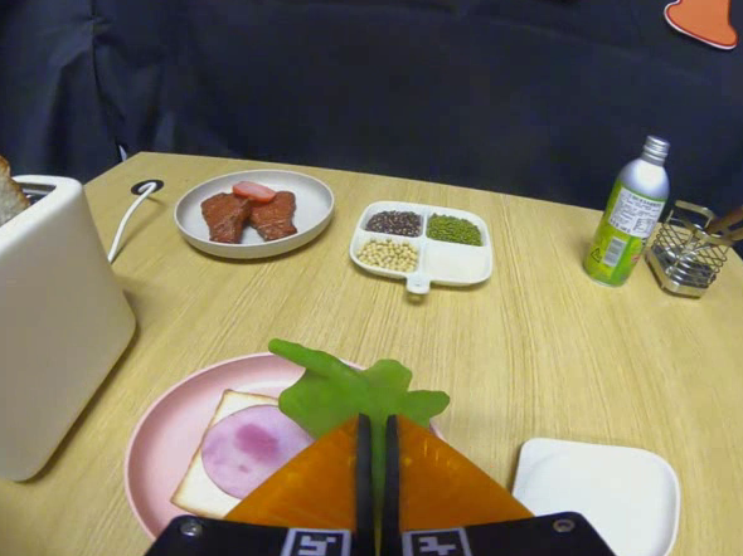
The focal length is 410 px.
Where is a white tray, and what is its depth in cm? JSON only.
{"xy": [455, 266], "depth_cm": 43.5}
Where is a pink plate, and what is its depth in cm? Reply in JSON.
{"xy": [170, 429], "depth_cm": 22.4}
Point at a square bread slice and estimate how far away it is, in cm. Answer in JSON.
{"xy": [198, 496], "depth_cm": 17.8}
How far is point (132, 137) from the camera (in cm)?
83.8
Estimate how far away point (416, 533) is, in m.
0.066
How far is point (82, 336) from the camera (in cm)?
23.2
